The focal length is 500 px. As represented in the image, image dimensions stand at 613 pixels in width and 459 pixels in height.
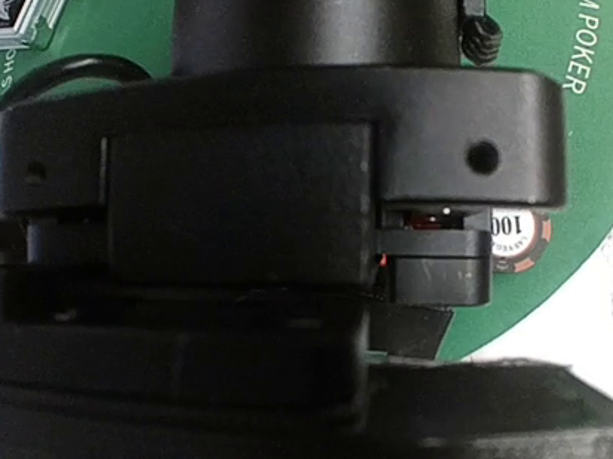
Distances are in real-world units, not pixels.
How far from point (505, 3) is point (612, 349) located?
177 mm

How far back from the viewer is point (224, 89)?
54mm

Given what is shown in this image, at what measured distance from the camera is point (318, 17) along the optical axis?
0.068m

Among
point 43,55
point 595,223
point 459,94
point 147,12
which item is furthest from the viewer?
point 43,55

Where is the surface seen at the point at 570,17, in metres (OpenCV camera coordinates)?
(0.130, -0.111, 0.214)

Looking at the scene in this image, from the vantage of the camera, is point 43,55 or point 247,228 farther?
point 43,55

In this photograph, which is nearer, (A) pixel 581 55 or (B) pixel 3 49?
(A) pixel 581 55

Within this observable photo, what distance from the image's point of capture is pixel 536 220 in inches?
7.64

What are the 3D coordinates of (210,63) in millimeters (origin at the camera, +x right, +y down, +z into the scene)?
(-15, -25, 73)

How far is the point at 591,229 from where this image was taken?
0.653 ft

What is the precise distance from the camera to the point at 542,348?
200 millimetres

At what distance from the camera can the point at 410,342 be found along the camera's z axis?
13.3 centimetres

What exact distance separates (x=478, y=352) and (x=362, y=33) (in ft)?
0.579

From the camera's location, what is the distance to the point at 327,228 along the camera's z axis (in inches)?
2.11

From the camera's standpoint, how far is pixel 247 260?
0.055 meters

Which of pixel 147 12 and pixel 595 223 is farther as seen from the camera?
pixel 147 12

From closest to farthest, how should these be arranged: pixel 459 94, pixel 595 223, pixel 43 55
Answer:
1. pixel 459 94
2. pixel 595 223
3. pixel 43 55

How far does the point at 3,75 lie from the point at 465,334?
1.197ft

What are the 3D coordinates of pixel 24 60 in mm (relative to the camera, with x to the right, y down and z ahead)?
(-210, -129, 321)

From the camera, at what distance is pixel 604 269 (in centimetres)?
19.6

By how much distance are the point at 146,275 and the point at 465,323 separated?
0.182m

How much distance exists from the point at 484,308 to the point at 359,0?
172 mm

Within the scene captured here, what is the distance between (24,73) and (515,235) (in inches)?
13.35
